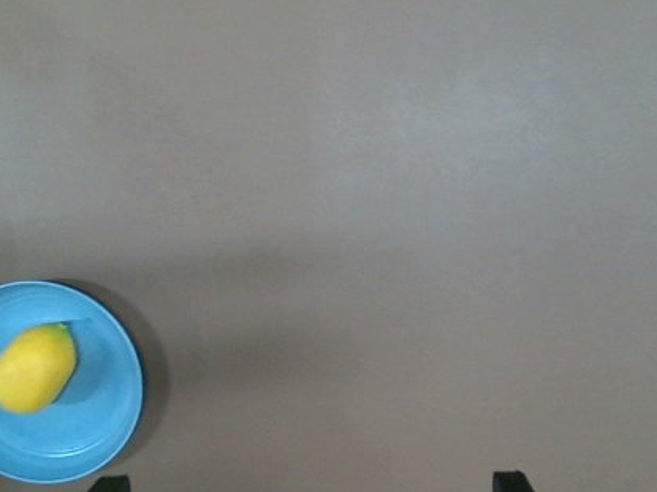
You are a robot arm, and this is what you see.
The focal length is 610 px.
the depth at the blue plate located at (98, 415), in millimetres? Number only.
596
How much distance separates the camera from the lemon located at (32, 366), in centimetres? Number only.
54.1
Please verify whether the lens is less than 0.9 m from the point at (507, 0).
yes
